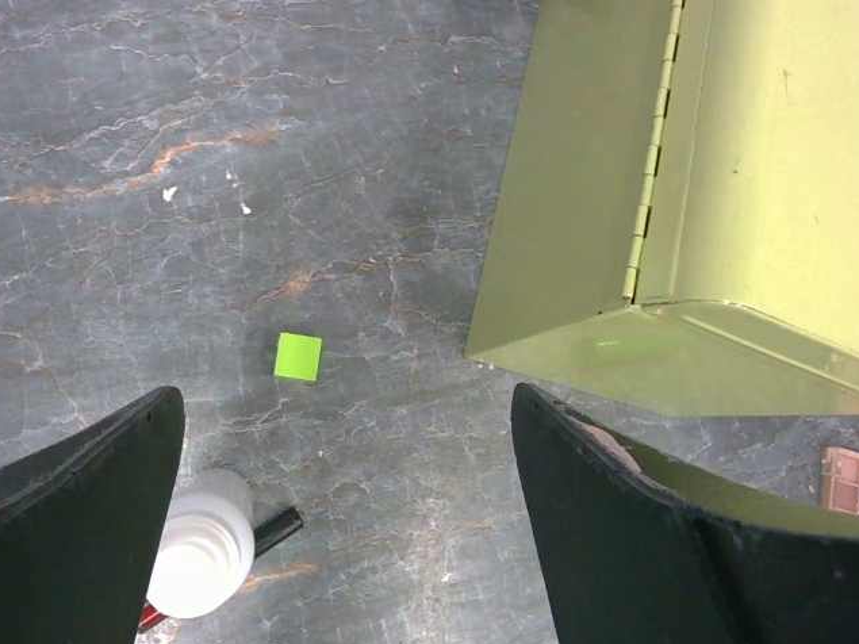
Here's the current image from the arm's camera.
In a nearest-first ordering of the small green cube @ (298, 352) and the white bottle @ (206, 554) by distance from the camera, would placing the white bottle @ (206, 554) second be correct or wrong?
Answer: Wrong.
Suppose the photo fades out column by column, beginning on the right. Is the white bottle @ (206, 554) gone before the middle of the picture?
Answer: No.
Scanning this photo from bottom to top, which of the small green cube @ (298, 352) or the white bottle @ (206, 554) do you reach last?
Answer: The small green cube.
